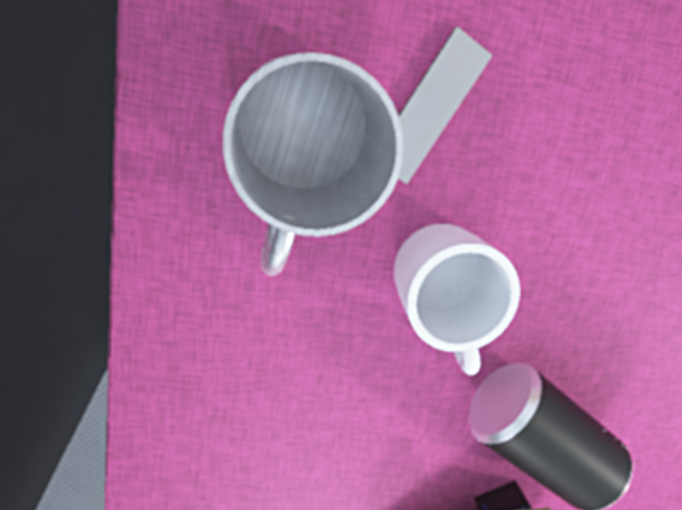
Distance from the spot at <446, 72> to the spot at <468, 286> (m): 0.143
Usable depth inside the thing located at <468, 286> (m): 0.051
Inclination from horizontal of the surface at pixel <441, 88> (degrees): 0
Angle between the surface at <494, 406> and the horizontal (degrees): 90
